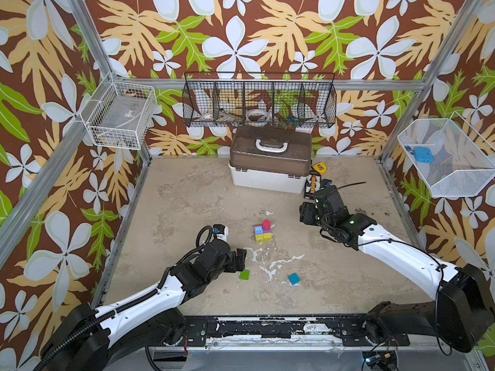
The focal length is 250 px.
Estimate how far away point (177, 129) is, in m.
1.14
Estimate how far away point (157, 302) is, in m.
0.52
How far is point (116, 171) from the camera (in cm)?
100.9
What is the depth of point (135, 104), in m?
0.95
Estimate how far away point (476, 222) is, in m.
0.74
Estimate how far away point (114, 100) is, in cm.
92.6
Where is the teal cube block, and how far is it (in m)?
(294, 279), 0.863 m
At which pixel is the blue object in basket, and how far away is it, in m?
(423, 154), 0.870 m
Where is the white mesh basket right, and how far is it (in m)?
(463, 163), 0.792 m
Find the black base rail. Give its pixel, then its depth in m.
(195, 331), 0.754 m
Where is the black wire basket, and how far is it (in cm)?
(244, 100), 98.5 cm
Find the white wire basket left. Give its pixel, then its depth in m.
(121, 115), 0.873 m
